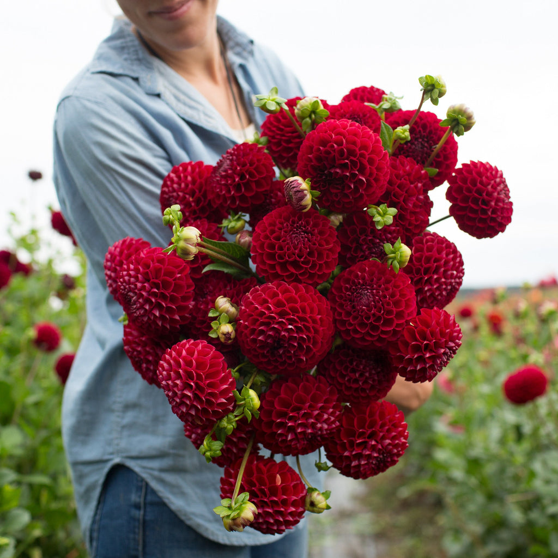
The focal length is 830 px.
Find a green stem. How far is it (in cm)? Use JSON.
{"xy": [241, 470], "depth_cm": 77.3}
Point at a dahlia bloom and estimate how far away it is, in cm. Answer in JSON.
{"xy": [284, 327], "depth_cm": 74.1}
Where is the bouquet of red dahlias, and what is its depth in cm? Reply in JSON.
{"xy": [305, 289], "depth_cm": 77.5}
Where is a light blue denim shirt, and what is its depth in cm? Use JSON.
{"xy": [116, 206], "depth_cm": 100.1}
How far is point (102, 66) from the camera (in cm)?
107.4
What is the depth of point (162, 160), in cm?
103.2
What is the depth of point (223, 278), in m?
0.84
